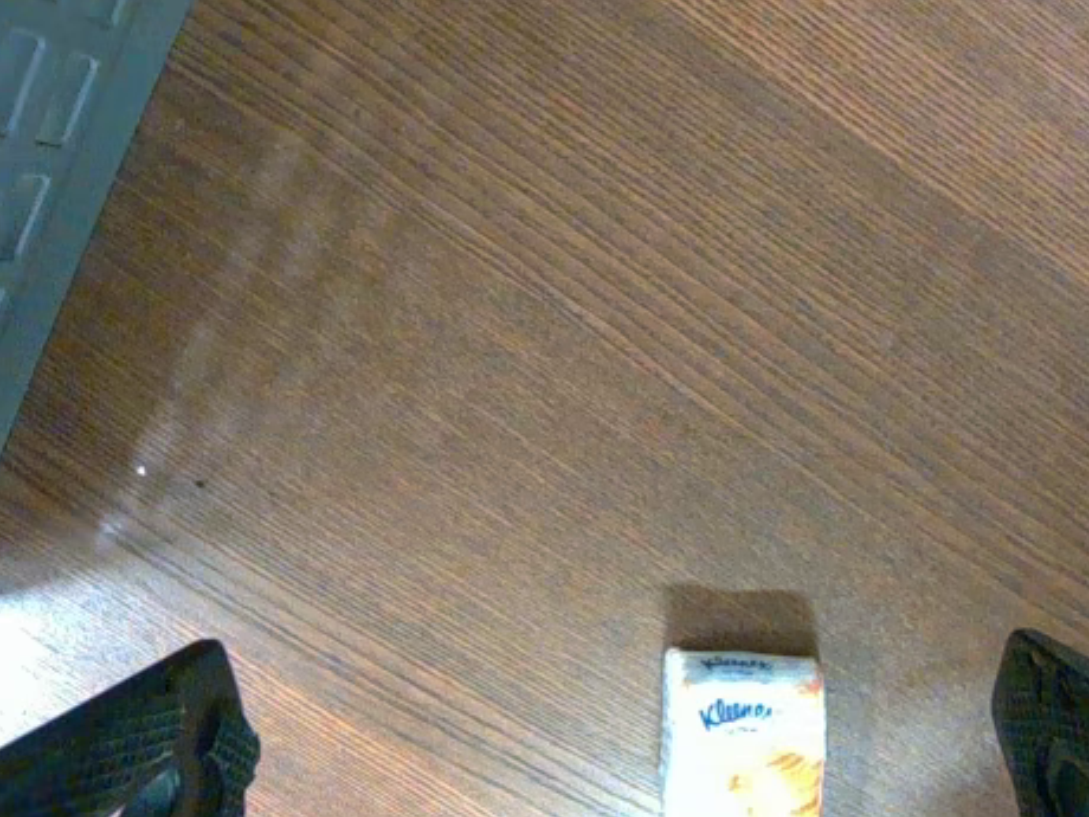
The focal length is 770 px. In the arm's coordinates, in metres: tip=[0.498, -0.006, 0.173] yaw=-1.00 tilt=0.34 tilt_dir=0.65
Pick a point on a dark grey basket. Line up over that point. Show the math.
Dark grey basket: pixel (13, 62)
Spot straight below the gripper: (633, 440)
Error right in the picture ≈ -0.159 m
Error up in the picture ≈ 0.108 m
Picture right, in the arm's axes = (cos(yaw), sin(yaw)) = (cos(-1.00), sin(-1.00)) = (0.540, -0.841)
Picture up, in the arm's axes = (-sin(yaw), cos(yaw)) = (0.841, 0.540)
Move = error right × picture right + error up × picture up = -0.159 × (0.540, -0.841) + 0.108 × (0.841, 0.540) = (0.005, 0.192) m
New position = tip + move = (0.498, -0.006) + (0.005, 0.192) = (0.503, 0.186) m
Length of the move = √(0.005² + 0.192²) = 0.192 m
Already lined up (within 0.02 m)? 0.192 ≥ 0.02, so no
